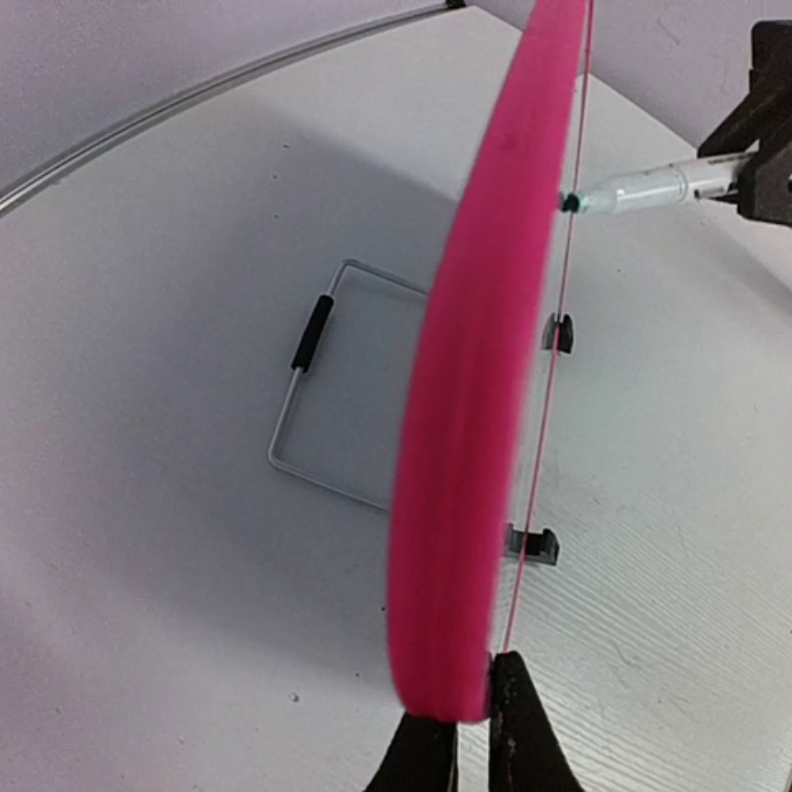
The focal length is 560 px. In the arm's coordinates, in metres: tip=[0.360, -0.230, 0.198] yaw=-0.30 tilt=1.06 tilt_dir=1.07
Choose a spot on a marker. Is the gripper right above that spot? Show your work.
Marker: pixel (693, 180)
Going straight down, the gripper lands at: (351, 691)
Gap right in the picture ≈ 0.037 m
Gap up in the picture ≈ 0.098 m
Picture right, in the arm's axes = (cos(yaw), sin(yaw)) = (cos(-0.30), sin(-0.30)) = (0.955, -0.296)
Picture up, in the arm's axes = (-sin(yaw), cos(yaw)) = (0.296, 0.955)
Move = gap right × picture right + gap up × picture up = 0.037 × (0.955, -0.296) + 0.098 × (0.296, 0.955) = (0.064, 0.083) m
Target = tip + move = (0.360, -0.230) + (0.064, 0.083) = (0.424, -0.147) m
Distance to move = √(0.064² + 0.083²) = 0.105 m
Lined up (within 0.02 m)? 0.105 ≥ 0.02, so no
